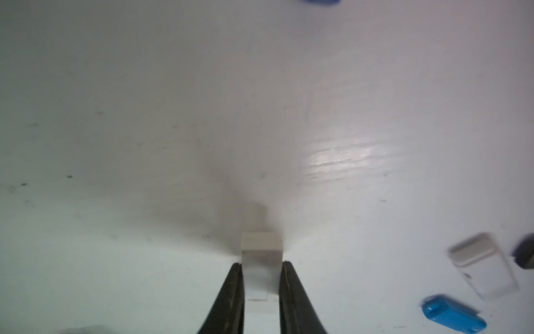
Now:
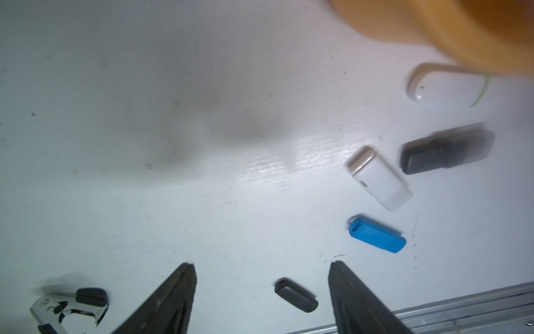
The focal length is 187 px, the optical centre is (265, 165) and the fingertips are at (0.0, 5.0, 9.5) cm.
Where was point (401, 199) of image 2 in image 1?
[504, 292]
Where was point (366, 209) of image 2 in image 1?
[452, 291]
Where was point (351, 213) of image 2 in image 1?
[431, 292]
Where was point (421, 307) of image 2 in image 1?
out of view
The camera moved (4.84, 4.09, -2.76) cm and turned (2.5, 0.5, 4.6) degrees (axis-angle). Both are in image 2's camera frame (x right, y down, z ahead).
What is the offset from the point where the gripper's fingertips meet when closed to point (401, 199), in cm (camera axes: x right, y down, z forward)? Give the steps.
Same point in image 1: (504, 292)
Lens distortion: small
Without the rotation = (504, 292) rotated by (-2.5, -0.5, -4.6) degrees = (516, 283)
Parallax in x = 516 − 401 = 115 px
Pixels from centre = 516 − 265 = 251 px
Depth = (focal length × move right − pixels from centre × move ahead) / parallax = (187 × 4.84 − 251 × (-2.76)) / 115 = (905.08 − (-692.76)) / 115 = 1597.84 / 115 = 13.9 cm
Right of the camera = (x − centre x) × depth / focal length = (401 − 265) × 13.9 / 187 = 10.1 cm
Down from the camera = (y − centre y) × depth / focal length = (199 − 165) × 13.9 / 187 = 2.5 cm
From the fingertips = (right, down, depth) − fingertips = (10.1, 2.5, 13.9) − (0.0, 5.0, 9.5) = (10.1, -2.5, 4.4) cm
Between the fingers? no
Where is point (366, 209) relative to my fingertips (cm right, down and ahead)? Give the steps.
Same point in image 1: (452, 291)
Lens distortion: small
Without the rotation = (452, 291) rotated by (-2.5, -0.5, -4.6) degrees = (464, 286)
Parallax in x = 464 − 366 = 98 px
Pixels from centre = 464 − 265 = 199 px
Depth = (focal length × move right − pixels from centre × move ahead) / parallax = (187 × 4.84 − 199 × (-2.76)) / 98 = (905.08 − (-549.24)) / 98 = 1454.32 / 98 = 14.8 cm
Right of the camera ≈ 8.0 cm
Down from the camera ≈ 3.3 cm
From the fingertips = (right, down, depth) − fingertips = (8.0, 3.3, 14.8) − (0.0, 5.0, 9.5) = (8.0, -1.7, 5.3) cm
Between the fingers? no
